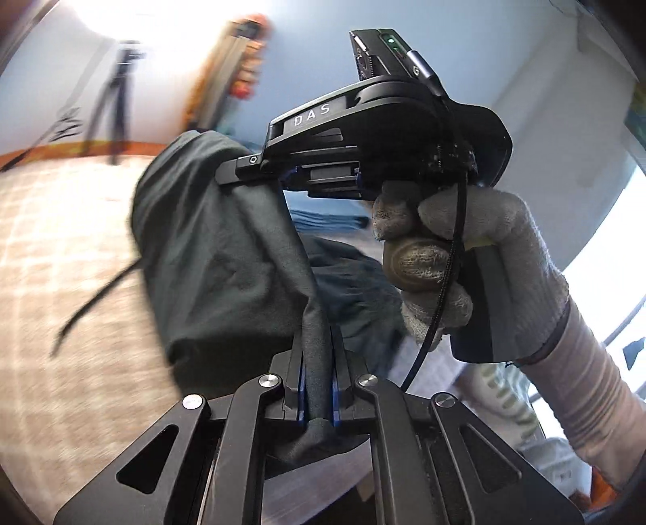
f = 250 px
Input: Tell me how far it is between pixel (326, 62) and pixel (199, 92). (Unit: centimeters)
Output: I'd say 30.2 centimeters.
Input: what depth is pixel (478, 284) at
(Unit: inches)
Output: Somewhere near 4.2 inches.
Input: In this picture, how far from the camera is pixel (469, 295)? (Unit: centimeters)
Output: That's 10.6 centimeters.
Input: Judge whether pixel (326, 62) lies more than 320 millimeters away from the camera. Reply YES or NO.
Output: YES
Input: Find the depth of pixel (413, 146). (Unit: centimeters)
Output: The depth is 9.0 centimeters.
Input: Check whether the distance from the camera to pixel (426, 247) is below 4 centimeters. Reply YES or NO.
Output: NO
